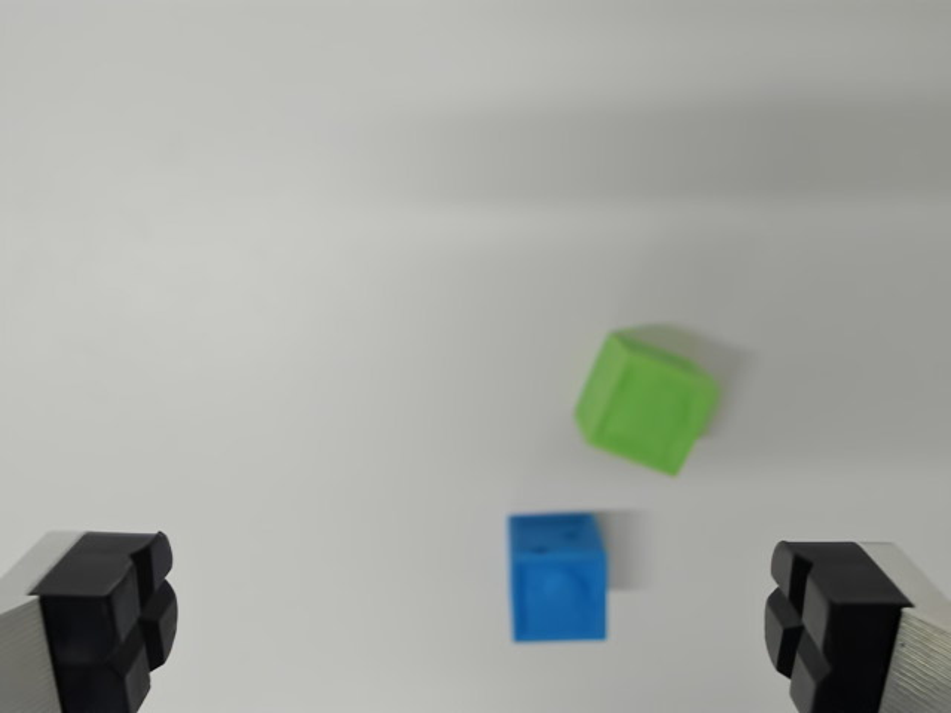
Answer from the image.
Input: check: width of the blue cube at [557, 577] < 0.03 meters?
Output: No
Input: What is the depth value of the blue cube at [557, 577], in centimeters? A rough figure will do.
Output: 43 centimeters
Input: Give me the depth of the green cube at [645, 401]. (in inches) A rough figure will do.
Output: 16 inches
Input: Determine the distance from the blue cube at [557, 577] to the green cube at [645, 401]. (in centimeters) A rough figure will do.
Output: 11 centimeters
